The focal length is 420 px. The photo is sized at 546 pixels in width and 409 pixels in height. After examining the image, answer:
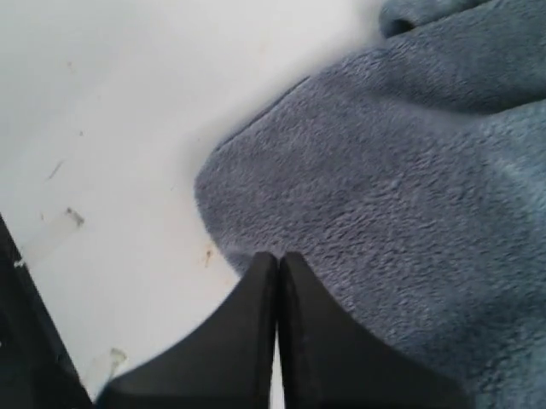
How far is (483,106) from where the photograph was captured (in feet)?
0.698

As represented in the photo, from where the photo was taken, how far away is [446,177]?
0.575 ft

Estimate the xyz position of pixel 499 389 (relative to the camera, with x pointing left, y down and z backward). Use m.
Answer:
(-0.077, 0.069, -0.144)

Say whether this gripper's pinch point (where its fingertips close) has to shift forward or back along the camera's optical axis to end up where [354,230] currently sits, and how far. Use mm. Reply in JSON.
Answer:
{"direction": "forward", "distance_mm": 65}

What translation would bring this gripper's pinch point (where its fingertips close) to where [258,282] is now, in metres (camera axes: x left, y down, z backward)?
(0.005, -0.012, 0.024)

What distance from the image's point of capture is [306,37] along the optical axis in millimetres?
282

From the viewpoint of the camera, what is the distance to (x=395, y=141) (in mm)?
198

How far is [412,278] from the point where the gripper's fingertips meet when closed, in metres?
0.080

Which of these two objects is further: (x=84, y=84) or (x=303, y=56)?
(x=84, y=84)

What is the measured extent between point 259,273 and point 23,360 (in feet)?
0.989

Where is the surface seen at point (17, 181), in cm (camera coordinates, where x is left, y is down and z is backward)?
(20.8, -0.5, -34.5)

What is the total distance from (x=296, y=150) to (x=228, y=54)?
0.341 feet

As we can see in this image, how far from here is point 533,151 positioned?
0.171 meters

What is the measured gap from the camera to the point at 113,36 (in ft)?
1.077

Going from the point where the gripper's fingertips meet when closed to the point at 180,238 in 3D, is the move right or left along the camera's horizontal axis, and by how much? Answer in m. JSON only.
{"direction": "left", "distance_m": 0.067}

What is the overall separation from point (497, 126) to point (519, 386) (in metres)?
0.099

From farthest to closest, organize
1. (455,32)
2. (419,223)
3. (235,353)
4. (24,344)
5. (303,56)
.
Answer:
(24,344) > (303,56) > (455,32) > (419,223) > (235,353)

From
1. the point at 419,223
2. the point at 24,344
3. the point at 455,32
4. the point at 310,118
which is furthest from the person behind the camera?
the point at 24,344

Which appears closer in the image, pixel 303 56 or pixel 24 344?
pixel 303 56

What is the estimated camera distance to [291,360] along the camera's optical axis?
0.080m

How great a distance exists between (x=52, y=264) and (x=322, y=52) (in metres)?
0.256

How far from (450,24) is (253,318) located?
7.78 inches

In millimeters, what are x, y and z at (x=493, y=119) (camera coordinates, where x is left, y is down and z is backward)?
(-94, -29, -180)

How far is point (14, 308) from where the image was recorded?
12.72 inches

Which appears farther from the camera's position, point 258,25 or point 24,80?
point 24,80

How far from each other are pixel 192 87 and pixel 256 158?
3.66 inches

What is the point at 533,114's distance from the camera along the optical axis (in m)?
0.178
